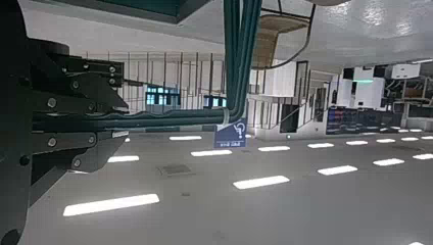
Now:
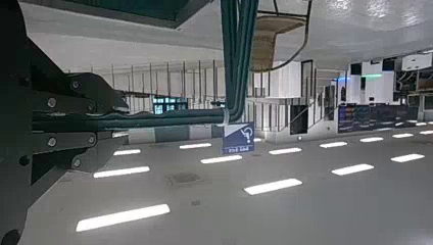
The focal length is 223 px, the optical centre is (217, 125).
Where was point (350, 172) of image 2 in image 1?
[336, 172]
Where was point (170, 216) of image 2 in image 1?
[159, 206]
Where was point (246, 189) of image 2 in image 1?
[235, 183]
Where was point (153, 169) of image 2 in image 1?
[143, 159]
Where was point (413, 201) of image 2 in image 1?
[391, 202]
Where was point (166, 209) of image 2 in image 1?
[156, 199]
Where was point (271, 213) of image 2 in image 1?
[258, 208]
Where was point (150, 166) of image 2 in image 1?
[140, 156]
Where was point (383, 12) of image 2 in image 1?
[380, 21]
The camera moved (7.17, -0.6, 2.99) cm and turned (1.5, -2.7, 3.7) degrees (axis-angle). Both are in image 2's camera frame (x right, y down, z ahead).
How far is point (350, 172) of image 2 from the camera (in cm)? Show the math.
Match in image 1: (336, 172)
Lens distortion: small
Without the rotation = (336, 172) rotated by (-1.5, 2.7, -3.7) degrees = (354, 171)
Shift in x = 354 - 350 = 4 px, too small to triangulate
Depth by eye ≈ 464.3 cm
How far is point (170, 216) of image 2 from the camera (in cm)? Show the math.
Match in image 1: (159, 206)
Lens distortion: small
Without the rotation = (159, 206) rotated by (-1.5, 2.7, -3.7) degrees = (175, 215)
Shift in x = 175 - 170 = 5 px, too small to triangulate
Depth by eye ≈ 331.2 cm
